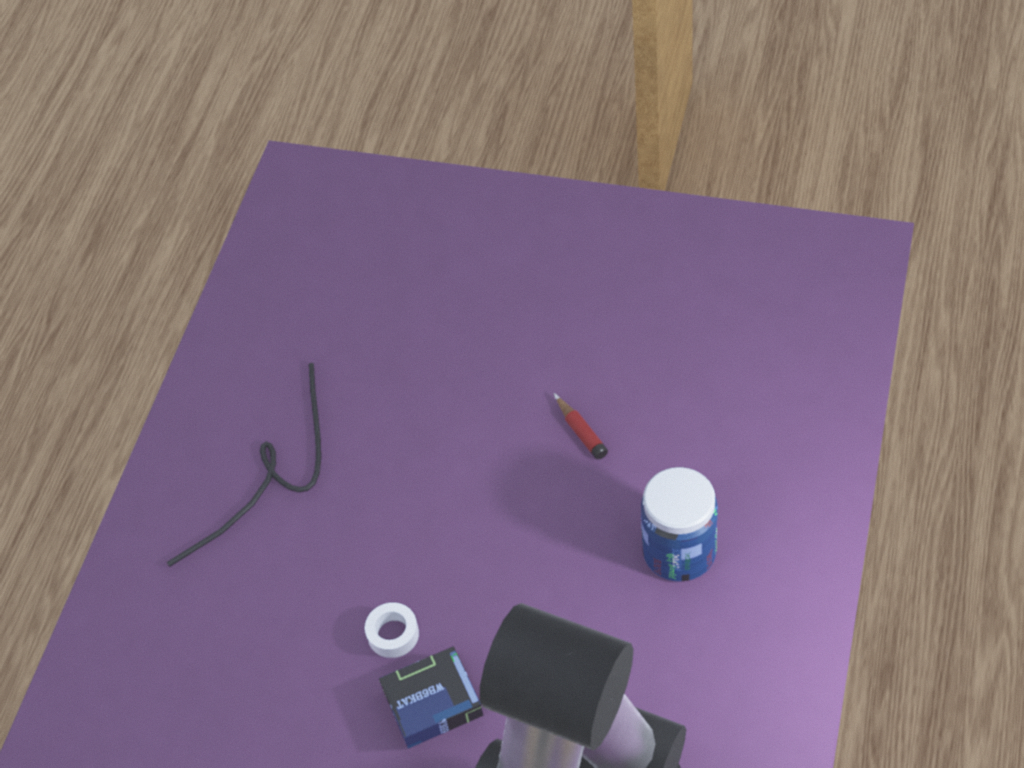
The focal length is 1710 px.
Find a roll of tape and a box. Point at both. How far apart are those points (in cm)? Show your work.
Roll of tape: pixel (386, 616), depth ~ 171.9 cm
Box: pixel (431, 697), depth ~ 164.6 cm
Difference across the image ~ 8.4 cm
Depth difference = 171.9 - 164.6 = 7.3 cm
Distance = sqrt(difference across the image**2 + depth difference**2) = sqrt(8.4**2 + 7.3**2) = 11.1 cm
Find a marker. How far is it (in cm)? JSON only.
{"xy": [582, 430], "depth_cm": 182.3}
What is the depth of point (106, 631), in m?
1.75
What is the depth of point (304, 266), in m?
2.01
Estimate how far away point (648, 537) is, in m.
1.68
